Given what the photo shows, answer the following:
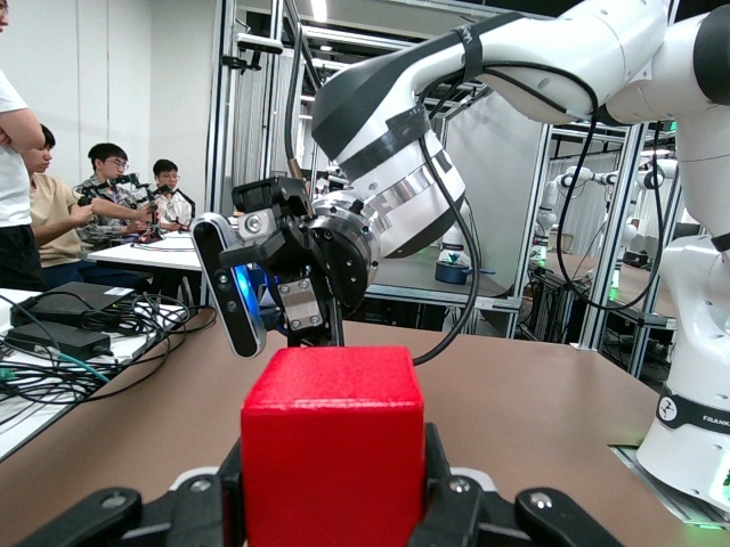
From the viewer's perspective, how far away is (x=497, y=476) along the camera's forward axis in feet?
2.269

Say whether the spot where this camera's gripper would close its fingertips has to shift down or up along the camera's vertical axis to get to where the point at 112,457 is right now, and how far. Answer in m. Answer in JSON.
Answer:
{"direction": "down", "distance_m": 0.195}

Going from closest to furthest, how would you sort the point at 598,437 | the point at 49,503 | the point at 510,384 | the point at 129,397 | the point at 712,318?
1. the point at 49,503
2. the point at 712,318
3. the point at 129,397
4. the point at 598,437
5. the point at 510,384

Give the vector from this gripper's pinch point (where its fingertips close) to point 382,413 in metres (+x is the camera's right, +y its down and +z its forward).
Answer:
(0.014, -0.027, -0.047)

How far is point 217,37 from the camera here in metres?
1.197

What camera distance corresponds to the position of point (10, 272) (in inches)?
67.09

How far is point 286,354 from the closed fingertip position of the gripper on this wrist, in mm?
40

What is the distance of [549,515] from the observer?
0.330ft

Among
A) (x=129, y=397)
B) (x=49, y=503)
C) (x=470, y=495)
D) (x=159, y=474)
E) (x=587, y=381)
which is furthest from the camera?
(x=587, y=381)

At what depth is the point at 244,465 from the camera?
12.0 cm

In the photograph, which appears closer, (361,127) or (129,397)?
(361,127)

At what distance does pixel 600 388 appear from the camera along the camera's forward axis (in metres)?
1.108

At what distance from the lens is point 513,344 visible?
54.60 inches

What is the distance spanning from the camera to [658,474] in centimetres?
73.2

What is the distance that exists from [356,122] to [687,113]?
0.434 metres

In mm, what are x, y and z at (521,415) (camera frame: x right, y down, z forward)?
(318, 284, 913)

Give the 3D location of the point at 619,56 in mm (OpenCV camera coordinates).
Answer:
(258, -229, 450)

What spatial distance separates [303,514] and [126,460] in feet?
2.078

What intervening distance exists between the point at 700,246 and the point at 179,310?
4.152 feet

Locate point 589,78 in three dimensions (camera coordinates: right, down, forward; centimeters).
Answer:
(22.3, -20.3, 44.4)

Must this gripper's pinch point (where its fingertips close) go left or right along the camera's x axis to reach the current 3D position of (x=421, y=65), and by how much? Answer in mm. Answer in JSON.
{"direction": "right", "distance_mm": 61}

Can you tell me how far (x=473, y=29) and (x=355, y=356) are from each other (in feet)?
1.319

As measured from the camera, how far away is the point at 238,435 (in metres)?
0.722

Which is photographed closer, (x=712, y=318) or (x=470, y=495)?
(x=470, y=495)

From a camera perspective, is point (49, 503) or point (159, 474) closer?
point (49, 503)

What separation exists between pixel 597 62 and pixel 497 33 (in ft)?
0.350

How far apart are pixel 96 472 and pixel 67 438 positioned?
0.111 m
